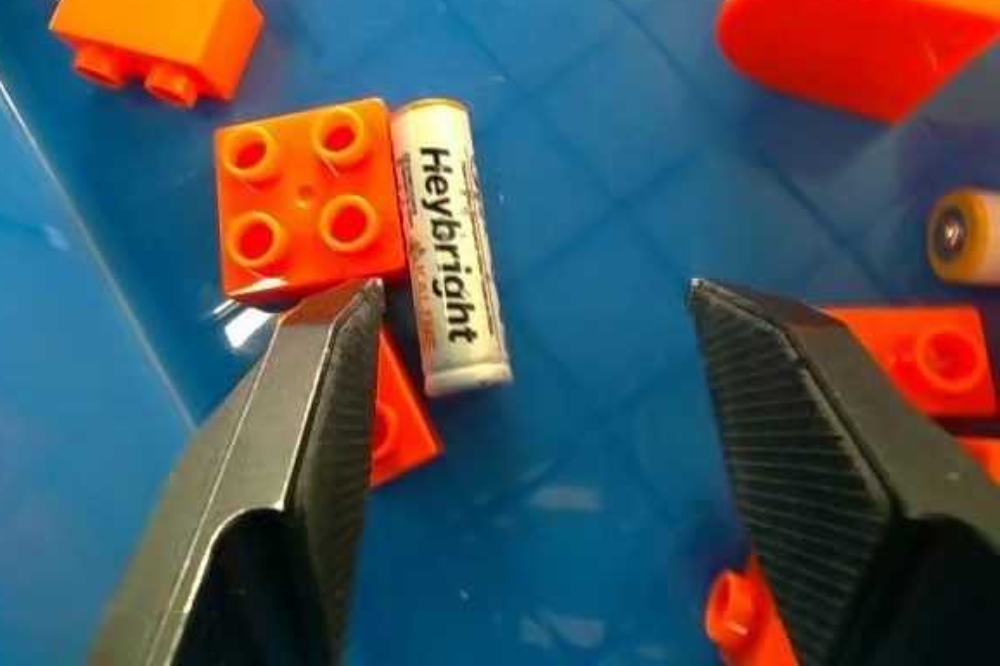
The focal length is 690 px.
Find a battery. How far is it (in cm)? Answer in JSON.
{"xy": [450, 246], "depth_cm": 12.2}
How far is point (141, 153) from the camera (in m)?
0.14
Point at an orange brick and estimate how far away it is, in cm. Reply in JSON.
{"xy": [307, 198], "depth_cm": 12.4}
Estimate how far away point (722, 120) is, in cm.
13.3
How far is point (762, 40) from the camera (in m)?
0.12
